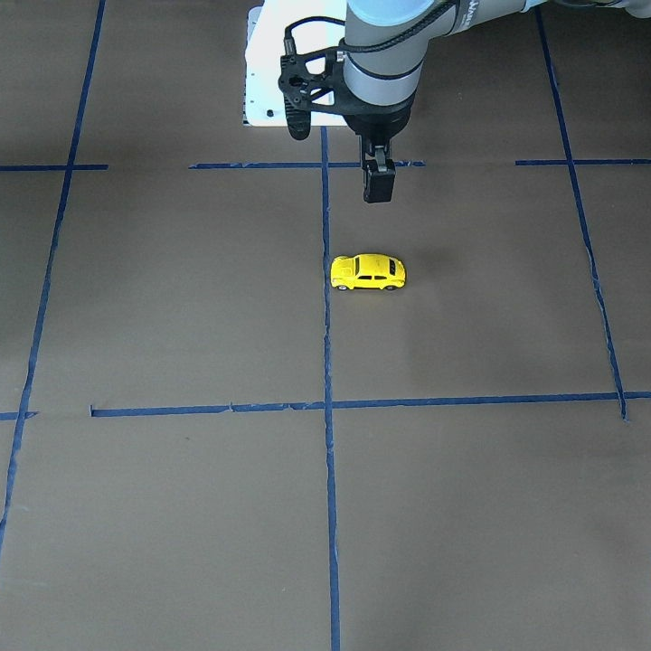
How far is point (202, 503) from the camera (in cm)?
77.7
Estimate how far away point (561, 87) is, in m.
1.080
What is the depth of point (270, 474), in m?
0.791
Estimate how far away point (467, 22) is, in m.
0.532
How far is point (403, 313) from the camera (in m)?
0.892
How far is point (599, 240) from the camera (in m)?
0.963
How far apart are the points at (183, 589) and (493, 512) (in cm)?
38.5
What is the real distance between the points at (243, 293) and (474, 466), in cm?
39.9
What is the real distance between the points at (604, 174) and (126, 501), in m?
0.860
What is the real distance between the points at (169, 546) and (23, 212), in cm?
54.8
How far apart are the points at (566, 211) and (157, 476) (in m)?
0.711
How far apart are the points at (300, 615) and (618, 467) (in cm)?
44.3
